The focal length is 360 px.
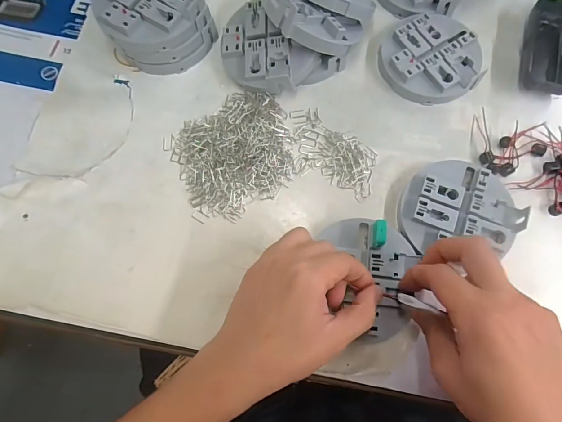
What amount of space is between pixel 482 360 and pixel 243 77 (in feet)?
1.041

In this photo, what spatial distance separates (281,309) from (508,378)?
0.138m

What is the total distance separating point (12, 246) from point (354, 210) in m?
0.319

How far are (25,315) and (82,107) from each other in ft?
0.681

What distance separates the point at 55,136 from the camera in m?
0.371

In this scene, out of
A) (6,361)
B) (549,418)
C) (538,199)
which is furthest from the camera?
(6,361)

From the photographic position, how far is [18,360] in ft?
3.661

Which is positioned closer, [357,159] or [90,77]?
[357,159]

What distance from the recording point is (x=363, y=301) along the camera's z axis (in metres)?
0.263

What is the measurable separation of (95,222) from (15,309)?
95 millimetres

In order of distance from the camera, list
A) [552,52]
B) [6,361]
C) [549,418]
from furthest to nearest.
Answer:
[6,361], [552,52], [549,418]

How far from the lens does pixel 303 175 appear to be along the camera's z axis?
1.161ft

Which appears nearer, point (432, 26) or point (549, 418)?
point (549, 418)

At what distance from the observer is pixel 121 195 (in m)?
0.354

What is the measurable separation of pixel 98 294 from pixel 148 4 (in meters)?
0.278

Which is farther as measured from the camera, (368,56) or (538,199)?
(368,56)

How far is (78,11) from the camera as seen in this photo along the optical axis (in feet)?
1.418

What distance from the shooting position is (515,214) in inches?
12.36

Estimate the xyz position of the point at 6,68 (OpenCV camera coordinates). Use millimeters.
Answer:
(-291, -152, 400)

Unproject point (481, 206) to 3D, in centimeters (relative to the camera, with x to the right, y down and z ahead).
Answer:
(17.9, -0.4, 31.2)

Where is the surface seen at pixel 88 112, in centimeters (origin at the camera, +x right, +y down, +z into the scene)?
(-19.8, -10.1, 38.2)

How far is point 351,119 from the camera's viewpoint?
37.1cm

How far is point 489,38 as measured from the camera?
392 mm
